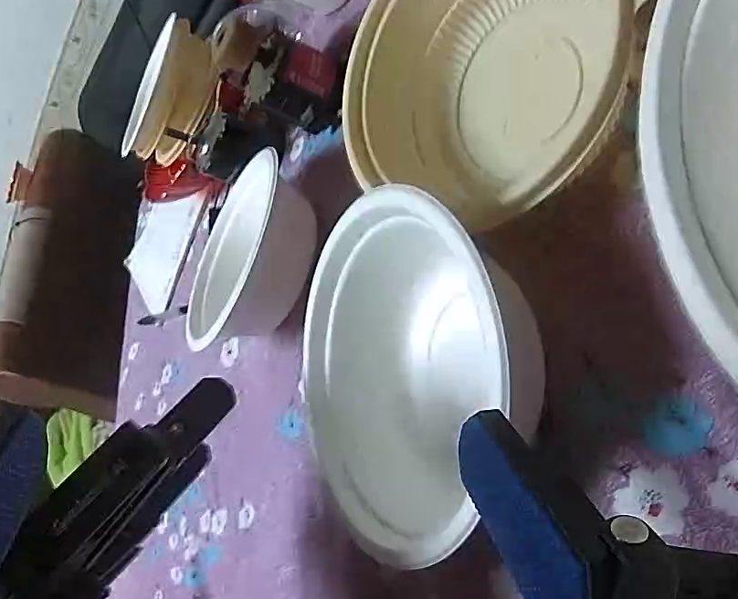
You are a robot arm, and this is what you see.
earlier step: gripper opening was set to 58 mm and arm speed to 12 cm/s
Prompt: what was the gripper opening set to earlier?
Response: it was set to 58 mm.

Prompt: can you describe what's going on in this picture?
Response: several white and beige bowls are spread out on a purple cloth with a flower pattern. black and blue gripper parts reach in from the bottom of the view. there's some clutter further back, including something red and a brown cylinder-like shape on the left.

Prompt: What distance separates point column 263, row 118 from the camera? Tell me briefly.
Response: It's roughly 14 inches from the lens.

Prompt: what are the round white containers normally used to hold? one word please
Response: food

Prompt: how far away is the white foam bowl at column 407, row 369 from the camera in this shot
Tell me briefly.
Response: Roughly 9 inches.

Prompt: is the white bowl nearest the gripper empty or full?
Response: it's empty.

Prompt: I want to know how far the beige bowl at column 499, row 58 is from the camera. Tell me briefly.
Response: Around 9 inches.

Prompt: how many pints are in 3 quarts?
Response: there are 6 pints in 3 quarts.

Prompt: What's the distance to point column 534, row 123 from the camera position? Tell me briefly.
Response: Approximately 8 inches.

